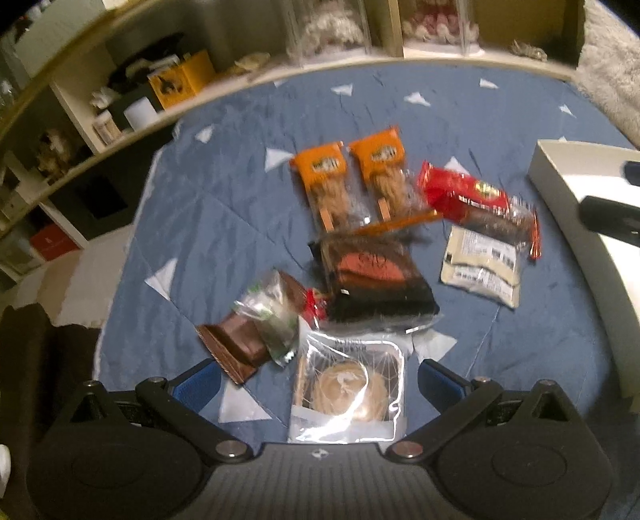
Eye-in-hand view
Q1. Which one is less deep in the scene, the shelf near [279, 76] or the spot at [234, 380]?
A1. spot at [234, 380]

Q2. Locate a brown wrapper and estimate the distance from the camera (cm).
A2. [235, 344], 21 centimetres

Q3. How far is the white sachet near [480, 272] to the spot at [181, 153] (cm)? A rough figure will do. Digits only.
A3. 41

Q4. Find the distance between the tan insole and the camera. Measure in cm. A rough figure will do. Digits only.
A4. Not in the image.

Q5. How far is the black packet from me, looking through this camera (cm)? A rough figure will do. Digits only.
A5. 19

